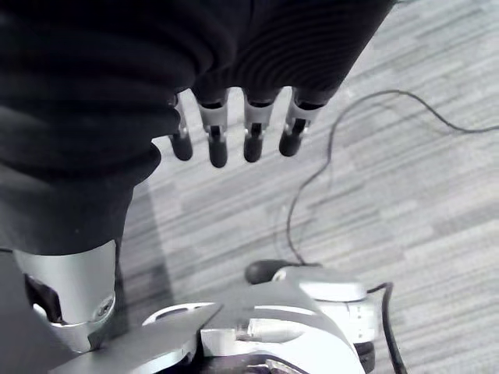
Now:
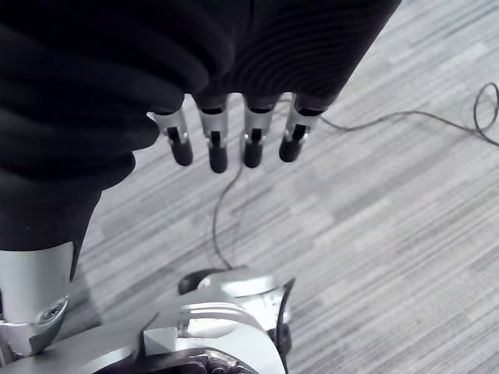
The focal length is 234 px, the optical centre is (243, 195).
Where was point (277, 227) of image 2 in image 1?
[362, 230]
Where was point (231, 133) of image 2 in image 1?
[320, 123]
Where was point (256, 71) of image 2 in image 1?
on the gripper
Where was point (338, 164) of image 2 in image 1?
[447, 169]
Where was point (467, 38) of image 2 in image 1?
out of view
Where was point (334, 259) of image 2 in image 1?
[427, 278]
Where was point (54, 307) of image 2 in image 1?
moved
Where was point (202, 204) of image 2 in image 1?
[280, 193]
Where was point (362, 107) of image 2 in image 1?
[485, 106]
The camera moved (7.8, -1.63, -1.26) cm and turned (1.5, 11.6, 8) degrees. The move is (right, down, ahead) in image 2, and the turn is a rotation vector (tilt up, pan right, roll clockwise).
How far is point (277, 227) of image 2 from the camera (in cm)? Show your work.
Match in image 1: (362, 230)
Lens distortion: small
With the camera's turn undone = (362, 230) rotated by (-1.5, -11.6, -8) degrees = (311, 221)
Shift in x = 311 - 277 = 34 px
Pixels from centre = 311 - 243 = 68 px
Depth = (focal length * move right - pixels from centre * move ahead) / shift = (234 * 7.8 - 68 * (-1.26)) / 34 = (1825.2 - (-85.68)) / 34 = 1910.88 / 34 = 56.2 cm
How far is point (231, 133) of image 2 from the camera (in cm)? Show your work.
Match in image 1: (320, 123)
Lens distortion: small
With the camera's turn undone = (320, 123) rotated by (-1.5, -11.6, -8) degrees = (260, 126)
Shift in x = 260 - 231 = 29 px
Pixels from centre = 260 - 243 = 17 px
Depth = (focal length * move right - pixels from centre * move ahead) / shift = (234 * 7.8 - 17 * (-1.26)) / 29 = (1825.2 - (-21.42)) / 29 = 1846.62 / 29 = 63.7 cm
